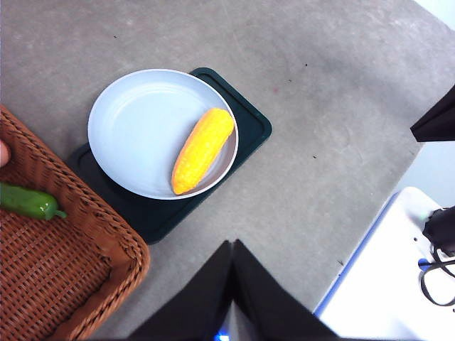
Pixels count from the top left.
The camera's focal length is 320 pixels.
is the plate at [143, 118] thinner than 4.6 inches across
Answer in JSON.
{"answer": false}

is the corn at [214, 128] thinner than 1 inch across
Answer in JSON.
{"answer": false}

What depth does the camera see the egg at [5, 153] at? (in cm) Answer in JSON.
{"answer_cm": 38.1}

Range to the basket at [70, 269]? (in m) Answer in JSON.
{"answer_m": 0.369}

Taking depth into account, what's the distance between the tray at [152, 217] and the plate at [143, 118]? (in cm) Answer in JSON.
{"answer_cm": 15.1}

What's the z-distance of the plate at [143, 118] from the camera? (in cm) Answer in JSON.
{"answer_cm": 47.9}

